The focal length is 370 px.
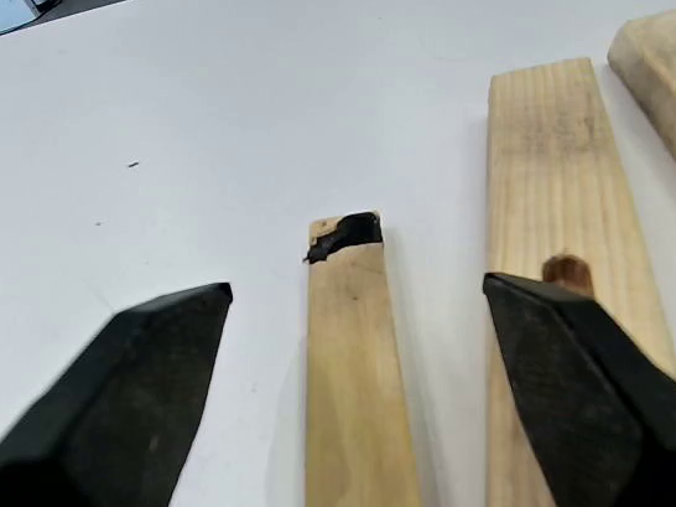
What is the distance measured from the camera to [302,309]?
0.140 meters

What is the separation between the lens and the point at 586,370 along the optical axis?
5.8cm

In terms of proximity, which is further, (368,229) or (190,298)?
(368,229)

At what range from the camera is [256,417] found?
0.118 meters

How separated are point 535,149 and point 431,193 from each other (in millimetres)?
41

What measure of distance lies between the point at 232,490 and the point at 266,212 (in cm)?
11.0

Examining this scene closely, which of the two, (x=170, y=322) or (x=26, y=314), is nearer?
(x=170, y=322)

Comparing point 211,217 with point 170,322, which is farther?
point 211,217

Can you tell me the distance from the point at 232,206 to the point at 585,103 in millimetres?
155

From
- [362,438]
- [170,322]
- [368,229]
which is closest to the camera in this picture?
[170,322]

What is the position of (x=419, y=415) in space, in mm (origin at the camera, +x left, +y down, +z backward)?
(-25, 50, -112)

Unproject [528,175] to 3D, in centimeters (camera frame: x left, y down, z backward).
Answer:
(-6.8, -2.8, -13.7)

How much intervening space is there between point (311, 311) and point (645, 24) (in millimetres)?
203

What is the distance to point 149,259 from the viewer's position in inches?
6.61

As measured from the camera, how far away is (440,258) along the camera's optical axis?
5.64 inches

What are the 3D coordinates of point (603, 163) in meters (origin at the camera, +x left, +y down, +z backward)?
(-0.092, -0.031, -0.134)

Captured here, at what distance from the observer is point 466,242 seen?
0.479 feet

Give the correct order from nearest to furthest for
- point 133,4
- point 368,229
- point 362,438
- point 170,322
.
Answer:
point 170,322 < point 362,438 < point 368,229 < point 133,4

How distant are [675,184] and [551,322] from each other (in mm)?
128

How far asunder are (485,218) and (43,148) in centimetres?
26.4

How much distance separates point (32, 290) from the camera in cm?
16.7

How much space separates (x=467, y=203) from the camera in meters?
0.156

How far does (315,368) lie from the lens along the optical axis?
111 mm
